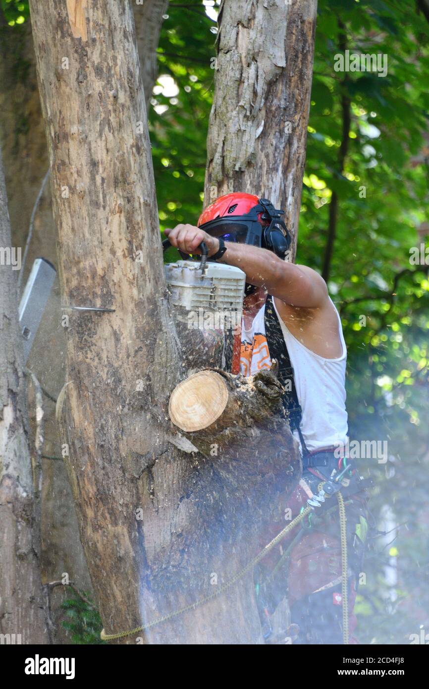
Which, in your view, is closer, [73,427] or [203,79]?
[73,427]

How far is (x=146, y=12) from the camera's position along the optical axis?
8.48 m

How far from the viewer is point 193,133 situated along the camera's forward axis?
12172mm

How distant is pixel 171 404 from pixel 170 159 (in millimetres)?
7077

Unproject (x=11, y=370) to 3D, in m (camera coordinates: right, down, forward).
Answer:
(-0.76, 0.10, 4.95)

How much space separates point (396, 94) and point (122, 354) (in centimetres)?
673

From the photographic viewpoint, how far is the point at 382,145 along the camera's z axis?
37.4 feet

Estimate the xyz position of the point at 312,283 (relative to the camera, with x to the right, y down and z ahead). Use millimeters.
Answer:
(458, -285, 6125)

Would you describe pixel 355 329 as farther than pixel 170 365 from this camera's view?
Yes

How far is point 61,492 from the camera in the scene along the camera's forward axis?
7.73 m

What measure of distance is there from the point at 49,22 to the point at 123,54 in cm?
28

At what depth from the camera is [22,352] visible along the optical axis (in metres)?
5.07

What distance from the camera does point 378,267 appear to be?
14.9 metres

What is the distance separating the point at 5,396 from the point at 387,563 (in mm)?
8984

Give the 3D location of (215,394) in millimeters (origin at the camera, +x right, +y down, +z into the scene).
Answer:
(4, 167, 4363)

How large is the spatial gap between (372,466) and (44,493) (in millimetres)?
6844

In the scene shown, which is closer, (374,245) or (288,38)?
(288,38)

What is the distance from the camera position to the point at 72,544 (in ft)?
25.1

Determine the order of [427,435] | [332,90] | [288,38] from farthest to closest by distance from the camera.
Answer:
[427,435] → [332,90] → [288,38]

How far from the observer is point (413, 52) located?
12.2 meters

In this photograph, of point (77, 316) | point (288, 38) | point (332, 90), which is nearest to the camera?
point (77, 316)

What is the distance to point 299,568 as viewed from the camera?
6.11 meters

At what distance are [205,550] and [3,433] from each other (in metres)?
0.89
